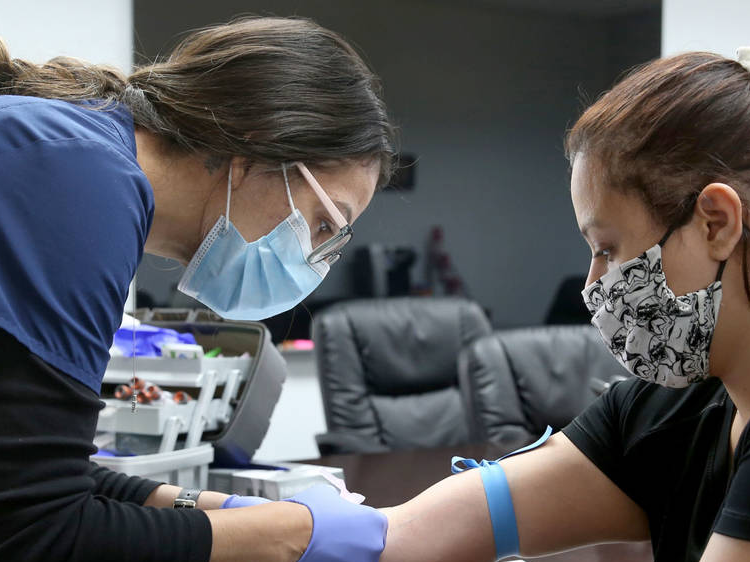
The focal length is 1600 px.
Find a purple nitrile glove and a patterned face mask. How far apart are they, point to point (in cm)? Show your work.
Purple nitrile glove: at (341, 541), depth ≈ 125.3 cm
Patterned face mask: at (655, 320), depth ≈ 123.2 cm
Offset in the image plane ≈ 29.7 cm
Depth offset = 125.3 − 123.2 = 2.1 cm
Straight-line distance = √(offset in the image plane² + depth offset²) = √(29.7² + 2.1²) = 29.8 cm
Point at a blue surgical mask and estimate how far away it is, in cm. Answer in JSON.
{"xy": [253, 266], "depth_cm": 137.0}
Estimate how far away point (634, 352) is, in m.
1.269
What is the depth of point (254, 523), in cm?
118.2
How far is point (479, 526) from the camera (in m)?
1.368
